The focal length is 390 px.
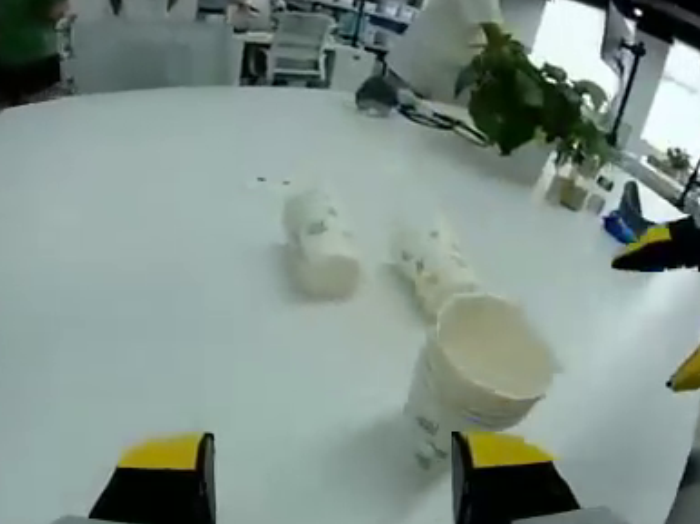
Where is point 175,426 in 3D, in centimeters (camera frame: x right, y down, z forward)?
(-11.4, 11.0, 21.9)

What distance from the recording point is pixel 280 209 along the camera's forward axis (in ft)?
1.53

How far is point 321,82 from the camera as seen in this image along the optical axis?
9.794 feet

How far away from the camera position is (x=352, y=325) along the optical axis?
335 millimetres

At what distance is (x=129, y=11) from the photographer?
1526 mm

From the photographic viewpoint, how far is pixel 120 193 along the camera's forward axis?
42.0 cm

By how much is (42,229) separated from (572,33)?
6.57 metres

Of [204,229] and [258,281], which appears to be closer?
[258,281]

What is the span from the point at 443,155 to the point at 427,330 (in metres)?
0.57

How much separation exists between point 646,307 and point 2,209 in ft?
3.13

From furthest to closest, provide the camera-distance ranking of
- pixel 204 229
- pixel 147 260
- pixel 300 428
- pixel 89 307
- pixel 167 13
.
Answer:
pixel 167 13
pixel 204 229
pixel 147 260
pixel 89 307
pixel 300 428

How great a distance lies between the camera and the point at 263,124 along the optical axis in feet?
2.38

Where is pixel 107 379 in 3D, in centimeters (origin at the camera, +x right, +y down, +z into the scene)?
(-17.4, 8.6, 22.9)

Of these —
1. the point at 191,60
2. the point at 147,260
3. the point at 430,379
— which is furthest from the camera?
the point at 191,60

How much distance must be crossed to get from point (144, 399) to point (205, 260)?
164mm

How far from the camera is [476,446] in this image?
9.4cm

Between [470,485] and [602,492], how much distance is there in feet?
0.91

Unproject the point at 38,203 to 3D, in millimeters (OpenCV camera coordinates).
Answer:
(-391, -73, 364)

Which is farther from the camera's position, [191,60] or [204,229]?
[191,60]

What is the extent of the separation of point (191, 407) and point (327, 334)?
0.13 metres

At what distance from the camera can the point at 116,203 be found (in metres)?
0.40

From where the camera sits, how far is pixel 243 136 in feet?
2.12

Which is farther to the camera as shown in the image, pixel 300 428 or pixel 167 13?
pixel 167 13
